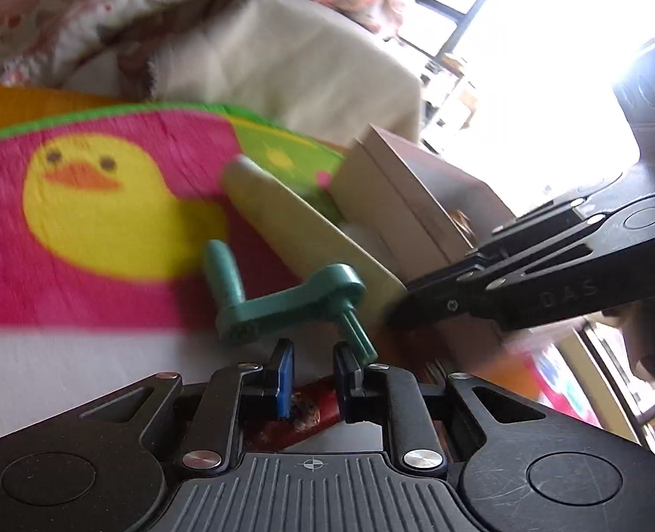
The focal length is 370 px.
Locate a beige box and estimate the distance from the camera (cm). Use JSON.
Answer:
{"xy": [401, 210], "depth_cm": 25.2}

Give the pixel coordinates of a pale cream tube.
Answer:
(306,230)

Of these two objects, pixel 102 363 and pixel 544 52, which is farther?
pixel 544 52

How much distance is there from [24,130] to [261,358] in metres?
0.199

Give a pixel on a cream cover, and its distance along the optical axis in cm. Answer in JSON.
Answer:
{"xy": [271, 50], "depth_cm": 30.4}

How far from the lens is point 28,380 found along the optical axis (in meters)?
0.092

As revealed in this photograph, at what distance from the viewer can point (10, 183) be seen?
0.134 m

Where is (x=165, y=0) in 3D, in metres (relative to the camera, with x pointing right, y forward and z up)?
(-0.146, 0.255, 0.243)

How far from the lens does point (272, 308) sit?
0.455ft

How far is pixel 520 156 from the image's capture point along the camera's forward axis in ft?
7.221

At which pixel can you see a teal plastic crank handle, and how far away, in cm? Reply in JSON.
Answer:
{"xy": [291, 300], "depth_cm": 13.8}

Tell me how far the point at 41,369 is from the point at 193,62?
26.1 cm

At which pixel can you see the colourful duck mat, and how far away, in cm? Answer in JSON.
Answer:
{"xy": [75, 210], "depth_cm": 15.3}

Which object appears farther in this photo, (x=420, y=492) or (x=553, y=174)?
(x=553, y=174)

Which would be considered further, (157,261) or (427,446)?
(157,261)

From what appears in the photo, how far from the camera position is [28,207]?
135 millimetres

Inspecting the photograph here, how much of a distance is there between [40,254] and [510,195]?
8.506 feet

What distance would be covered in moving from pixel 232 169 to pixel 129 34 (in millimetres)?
214

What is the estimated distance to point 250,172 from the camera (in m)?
0.209

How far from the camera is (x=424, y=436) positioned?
2.70 inches

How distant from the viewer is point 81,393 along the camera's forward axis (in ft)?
0.336

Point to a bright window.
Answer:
[536,55]

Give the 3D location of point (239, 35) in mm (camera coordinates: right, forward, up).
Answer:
(-74, 272, 198)
